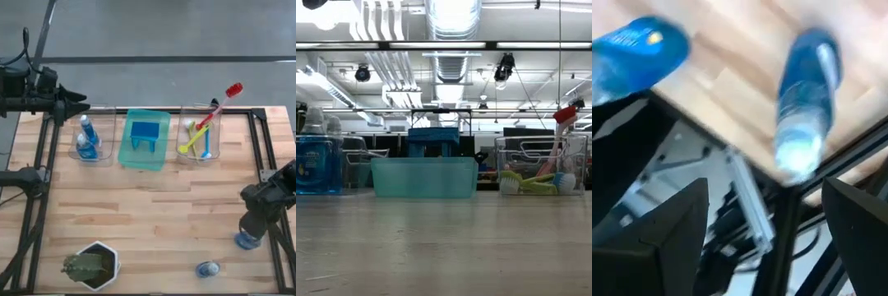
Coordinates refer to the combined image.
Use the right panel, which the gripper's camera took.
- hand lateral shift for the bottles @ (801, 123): right 2.1 centimetres
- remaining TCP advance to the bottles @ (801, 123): 5.3 centimetres
